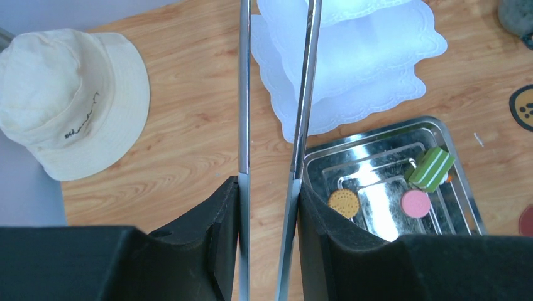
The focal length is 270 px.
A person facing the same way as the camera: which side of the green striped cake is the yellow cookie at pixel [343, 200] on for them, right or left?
left
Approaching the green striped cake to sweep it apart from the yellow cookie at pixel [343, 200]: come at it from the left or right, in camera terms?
left
